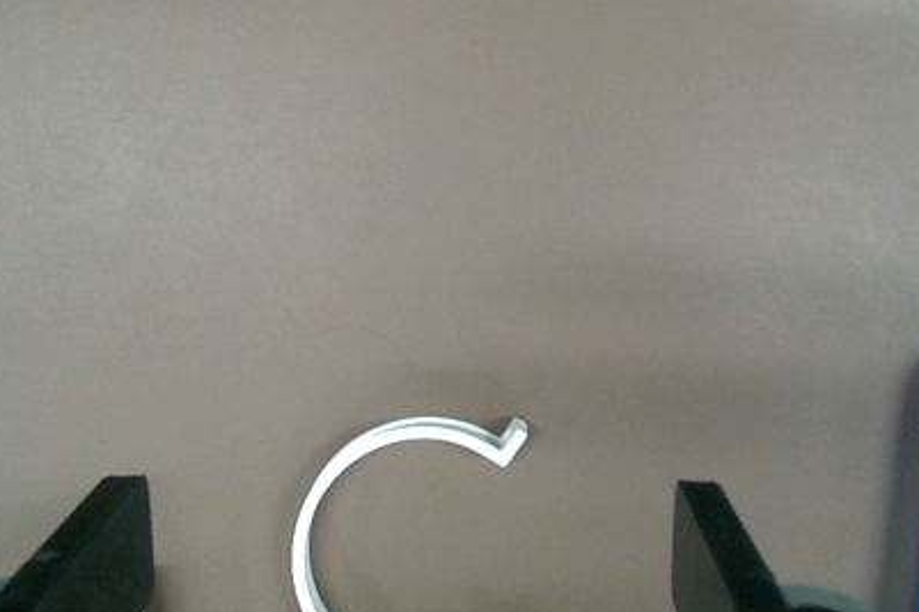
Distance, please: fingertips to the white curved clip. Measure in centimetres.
39.0 centimeters.

